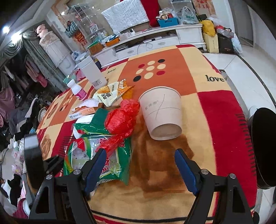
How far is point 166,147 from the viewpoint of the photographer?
17.7 cm

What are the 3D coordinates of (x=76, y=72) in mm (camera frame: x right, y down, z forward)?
(-1249, -1001, 1690)

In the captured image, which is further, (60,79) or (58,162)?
(60,79)

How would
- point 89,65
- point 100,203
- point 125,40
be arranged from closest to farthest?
point 100,203 < point 89,65 < point 125,40

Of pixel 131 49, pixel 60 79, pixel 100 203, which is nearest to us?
pixel 100 203

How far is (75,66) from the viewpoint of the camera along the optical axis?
1.751 meters

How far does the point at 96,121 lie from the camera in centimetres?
23.4

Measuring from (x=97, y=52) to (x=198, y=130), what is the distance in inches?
80.01

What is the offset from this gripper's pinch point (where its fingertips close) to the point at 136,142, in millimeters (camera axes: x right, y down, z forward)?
(-6, 2, 78)

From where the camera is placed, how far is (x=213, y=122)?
162 millimetres

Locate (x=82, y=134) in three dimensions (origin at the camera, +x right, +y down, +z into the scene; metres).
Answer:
(-0.124, 0.028, 0.213)

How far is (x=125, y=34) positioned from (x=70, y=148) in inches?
71.91

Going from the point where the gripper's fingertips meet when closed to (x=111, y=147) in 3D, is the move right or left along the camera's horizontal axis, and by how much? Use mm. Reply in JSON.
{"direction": "left", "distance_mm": 45}

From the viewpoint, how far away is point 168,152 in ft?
0.559

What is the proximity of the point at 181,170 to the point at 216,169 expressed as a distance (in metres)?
0.087

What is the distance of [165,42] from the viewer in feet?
4.092

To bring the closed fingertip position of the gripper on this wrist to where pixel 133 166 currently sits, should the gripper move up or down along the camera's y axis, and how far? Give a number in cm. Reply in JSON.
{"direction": "down", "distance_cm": 4.3}

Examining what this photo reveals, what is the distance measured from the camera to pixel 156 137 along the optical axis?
6.90 inches

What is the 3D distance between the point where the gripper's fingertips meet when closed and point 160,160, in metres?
0.059

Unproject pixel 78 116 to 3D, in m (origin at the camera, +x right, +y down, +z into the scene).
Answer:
(-0.202, -0.022, 0.319)

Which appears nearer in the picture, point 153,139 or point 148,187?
point 148,187

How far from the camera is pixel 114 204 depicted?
0.480 ft

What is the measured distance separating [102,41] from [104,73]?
1586 mm

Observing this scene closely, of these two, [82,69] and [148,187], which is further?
[82,69]

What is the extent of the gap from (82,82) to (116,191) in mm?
670

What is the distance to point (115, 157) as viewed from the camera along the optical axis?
17.2 centimetres

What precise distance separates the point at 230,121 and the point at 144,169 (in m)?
0.184
